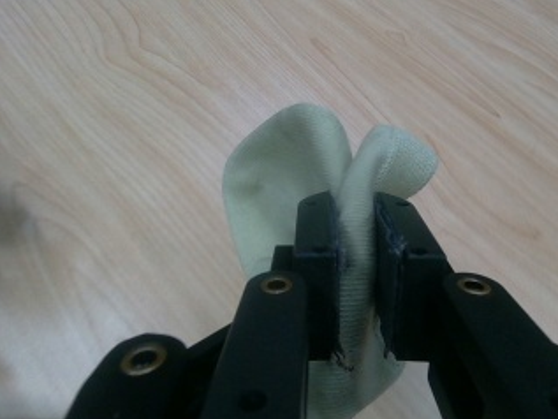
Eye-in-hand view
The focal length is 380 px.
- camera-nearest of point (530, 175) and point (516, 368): point (516, 368)
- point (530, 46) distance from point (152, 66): 31 cm
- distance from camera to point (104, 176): 24 cm
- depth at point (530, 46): 30 cm
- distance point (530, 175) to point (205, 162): 22 cm
